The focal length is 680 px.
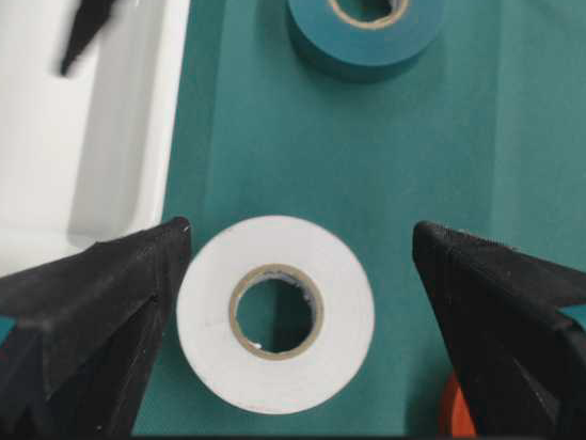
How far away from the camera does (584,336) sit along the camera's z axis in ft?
0.30

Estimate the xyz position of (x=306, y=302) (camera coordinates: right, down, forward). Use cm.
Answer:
(0.6, 3.4, 28.0)

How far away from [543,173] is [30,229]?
0.22m

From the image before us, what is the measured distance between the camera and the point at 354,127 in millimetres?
304

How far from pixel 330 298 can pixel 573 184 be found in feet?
0.42

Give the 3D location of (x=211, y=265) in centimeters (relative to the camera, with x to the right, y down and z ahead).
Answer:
(-3.1, 1.7, 26.1)

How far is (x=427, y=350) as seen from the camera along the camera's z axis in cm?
28.1

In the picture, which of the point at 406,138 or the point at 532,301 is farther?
the point at 406,138

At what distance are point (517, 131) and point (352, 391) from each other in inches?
5.50

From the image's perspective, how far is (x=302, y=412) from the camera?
10.59 inches

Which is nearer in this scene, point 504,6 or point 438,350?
point 438,350

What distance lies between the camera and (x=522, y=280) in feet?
0.38

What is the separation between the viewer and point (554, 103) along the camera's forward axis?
31.7 cm

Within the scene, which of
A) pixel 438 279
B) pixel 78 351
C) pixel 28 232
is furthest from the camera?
pixel 28 232

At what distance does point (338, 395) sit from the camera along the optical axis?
273 millimetres

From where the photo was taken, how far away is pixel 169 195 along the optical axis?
0.938 feet

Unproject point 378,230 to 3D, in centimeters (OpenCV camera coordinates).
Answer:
(3.7, 0.4, 29.3)

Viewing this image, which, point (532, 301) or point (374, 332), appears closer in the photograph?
point (532, 301)

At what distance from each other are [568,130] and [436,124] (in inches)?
2.47

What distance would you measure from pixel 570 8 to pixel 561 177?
8.9 centimetres

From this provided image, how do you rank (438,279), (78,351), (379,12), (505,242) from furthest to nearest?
(379,12)
(505,242)
(438,279)
(78,351)

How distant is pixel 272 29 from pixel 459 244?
199 millimetres

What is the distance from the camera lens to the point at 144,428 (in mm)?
261
